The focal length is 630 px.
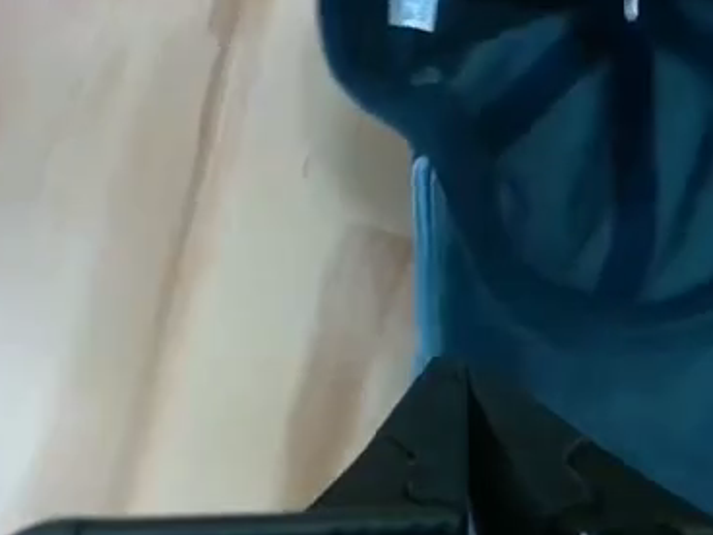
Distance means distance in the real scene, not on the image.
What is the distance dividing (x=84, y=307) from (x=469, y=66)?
164mm

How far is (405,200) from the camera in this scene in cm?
24.5

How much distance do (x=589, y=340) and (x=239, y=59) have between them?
173mm

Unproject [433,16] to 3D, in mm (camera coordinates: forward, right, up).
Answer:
(210, 26, 84)

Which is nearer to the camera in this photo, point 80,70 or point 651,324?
point 651,324

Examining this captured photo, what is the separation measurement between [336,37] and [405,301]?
9.7 centimetres

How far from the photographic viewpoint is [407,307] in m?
0.238

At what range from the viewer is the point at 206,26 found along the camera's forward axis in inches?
10.18

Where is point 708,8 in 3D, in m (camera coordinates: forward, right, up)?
(0.227, 0.133, 0.098)

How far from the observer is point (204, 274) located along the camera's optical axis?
9.48 inches

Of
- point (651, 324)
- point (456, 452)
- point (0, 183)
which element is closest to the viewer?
point (456, 452)

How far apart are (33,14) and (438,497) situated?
0.270m

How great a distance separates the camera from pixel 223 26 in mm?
258

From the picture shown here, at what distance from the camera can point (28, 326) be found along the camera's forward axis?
23.8 centimetres

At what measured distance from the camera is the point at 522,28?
22.3 cm

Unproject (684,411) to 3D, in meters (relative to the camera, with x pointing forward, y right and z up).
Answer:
(0.208, 0.114, -0.050)

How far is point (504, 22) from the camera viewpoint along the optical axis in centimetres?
22.1

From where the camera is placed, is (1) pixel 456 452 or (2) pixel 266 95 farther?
(2) pixel 266 95

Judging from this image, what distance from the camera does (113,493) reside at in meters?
0.227

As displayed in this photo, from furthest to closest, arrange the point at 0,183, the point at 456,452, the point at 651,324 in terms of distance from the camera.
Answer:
the point at 0,183 > the point at 651,324 > the point at 456,452

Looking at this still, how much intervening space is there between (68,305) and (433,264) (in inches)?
5.35

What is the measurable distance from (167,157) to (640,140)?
0.590 ft
